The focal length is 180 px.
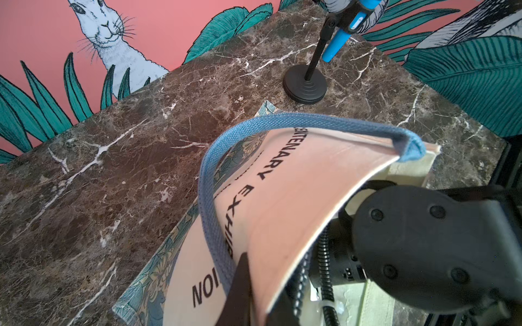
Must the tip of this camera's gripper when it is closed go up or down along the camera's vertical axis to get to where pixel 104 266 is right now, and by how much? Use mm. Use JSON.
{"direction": "down", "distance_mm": 118}

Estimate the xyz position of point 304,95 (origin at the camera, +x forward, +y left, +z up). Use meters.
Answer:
(0.450, -0.117, 0.144)

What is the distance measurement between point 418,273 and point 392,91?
0.565 meters

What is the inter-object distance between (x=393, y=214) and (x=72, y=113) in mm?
543

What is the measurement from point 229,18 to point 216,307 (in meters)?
0.583

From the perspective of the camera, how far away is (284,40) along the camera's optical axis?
54.7 cm

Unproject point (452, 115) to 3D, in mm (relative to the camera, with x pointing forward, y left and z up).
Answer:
(494, -530, 106)

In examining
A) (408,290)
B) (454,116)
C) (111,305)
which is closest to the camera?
(408,290)

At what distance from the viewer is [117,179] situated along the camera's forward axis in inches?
13.95

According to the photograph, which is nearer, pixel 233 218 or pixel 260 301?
pixel 260 301

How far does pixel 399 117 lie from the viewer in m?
0.476

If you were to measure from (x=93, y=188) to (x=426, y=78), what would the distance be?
0.927 m

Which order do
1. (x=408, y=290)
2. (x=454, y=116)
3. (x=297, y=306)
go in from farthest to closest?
(x=454, y=116), (x=408, y=290), (x=297, y=306)

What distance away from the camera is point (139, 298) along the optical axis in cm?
28.6

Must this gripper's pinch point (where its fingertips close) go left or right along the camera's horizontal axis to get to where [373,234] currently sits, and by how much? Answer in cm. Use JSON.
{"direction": "right", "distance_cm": 6.2}

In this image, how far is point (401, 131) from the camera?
96mm

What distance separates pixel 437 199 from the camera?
0.091 meters

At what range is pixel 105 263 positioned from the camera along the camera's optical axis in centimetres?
30.3

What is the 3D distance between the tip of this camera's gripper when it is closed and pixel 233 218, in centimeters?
2.6

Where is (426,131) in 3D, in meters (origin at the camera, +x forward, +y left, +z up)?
(0.468, -0.436, 0.065)

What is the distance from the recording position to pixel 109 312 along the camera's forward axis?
0.281 meters

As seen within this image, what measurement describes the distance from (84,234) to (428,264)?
449 millimetres

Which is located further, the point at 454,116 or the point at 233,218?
the point at 454,116

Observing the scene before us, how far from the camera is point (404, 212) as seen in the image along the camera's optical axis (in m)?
0.094

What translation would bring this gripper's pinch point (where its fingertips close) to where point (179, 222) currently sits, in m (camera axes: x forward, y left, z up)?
(0.240, 0.140, -0.061)

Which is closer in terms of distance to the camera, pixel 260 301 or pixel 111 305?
pixel 260 301

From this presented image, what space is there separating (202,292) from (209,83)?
44.1cm
